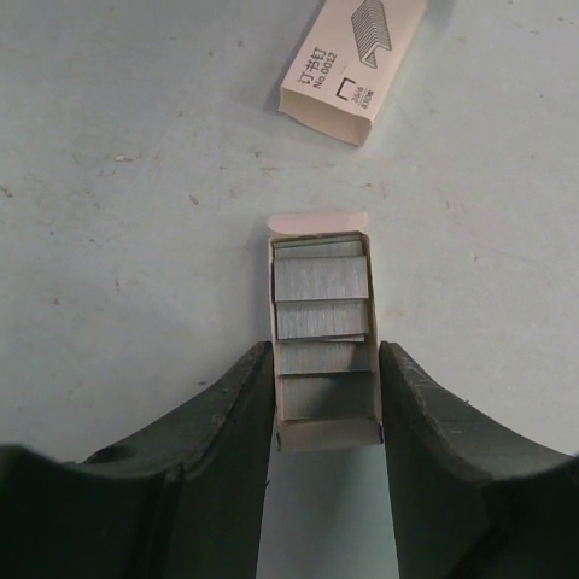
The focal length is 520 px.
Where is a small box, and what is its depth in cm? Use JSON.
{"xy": [341, 72], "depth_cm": 15.5}
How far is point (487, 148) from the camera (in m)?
0.169
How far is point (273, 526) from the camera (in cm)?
14.5
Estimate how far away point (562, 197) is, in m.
0.165
